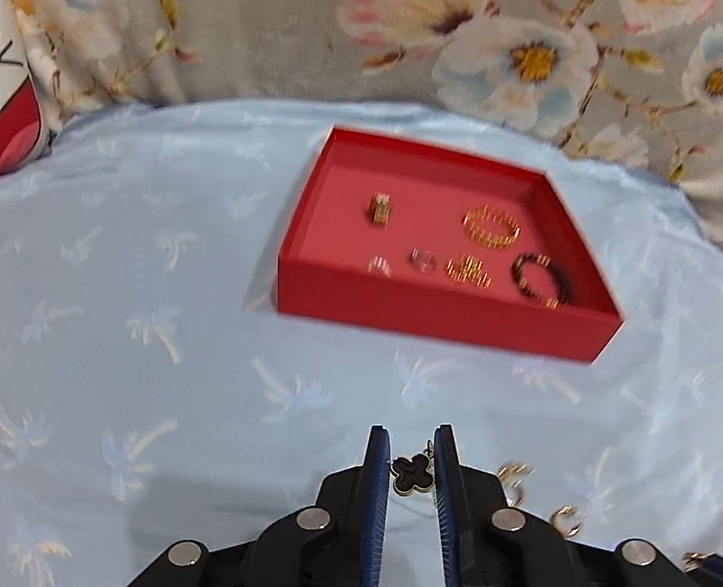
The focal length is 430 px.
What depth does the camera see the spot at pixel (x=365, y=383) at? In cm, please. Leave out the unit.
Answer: 25.2
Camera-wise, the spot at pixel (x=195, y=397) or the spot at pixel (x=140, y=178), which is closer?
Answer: spot at pixel (x=195, y=397)
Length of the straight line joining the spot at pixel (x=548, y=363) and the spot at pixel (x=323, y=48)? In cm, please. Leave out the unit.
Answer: 45.7
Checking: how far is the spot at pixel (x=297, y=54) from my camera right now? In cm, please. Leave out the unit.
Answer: 48.8
